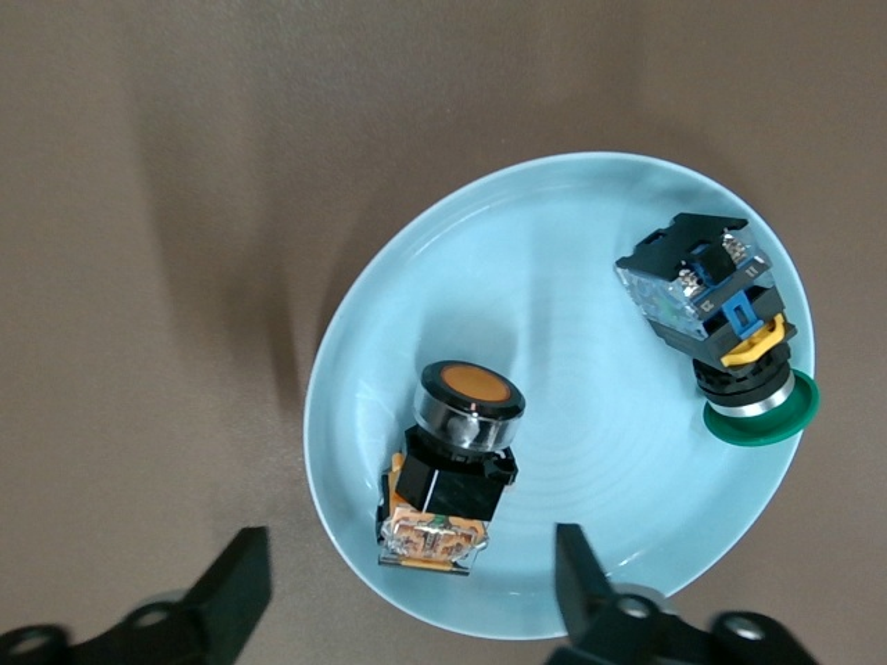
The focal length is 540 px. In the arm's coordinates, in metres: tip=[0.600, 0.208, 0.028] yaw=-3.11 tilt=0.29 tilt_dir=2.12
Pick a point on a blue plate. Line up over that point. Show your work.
Blue plate: pixel (501, 280)
Where the gripper would land: (410, 517)
Error right in the picture ≈ 0.036 m
Error up in the picture ≈ 0.071 m
Picture right, in the arm's axes = (cos(yaw), sin(yaw)) = (cos(-3.11), sin(-3.11)) = (-1.000, -0.032)
Picture up, in the arm's axes = (-sin(yaw), cos(yaw)) = (0.032, -1.000)
Move = error right × picture right + error up × picture up = 0.036 × (-1.000, -0.032) + 0.071 × (0.032, -1.000) = (-0.034, -0.072) m
Goal = tip + move = (0.600, 0.208) + (-0.034, -0.072) = (0.566, 0.136) m
Length of the move = √((-0.034)² + (-0.072)²) = 0.080 m
Already lined up (within 0.02 m)? 0.080 ≥ 0.02, so no
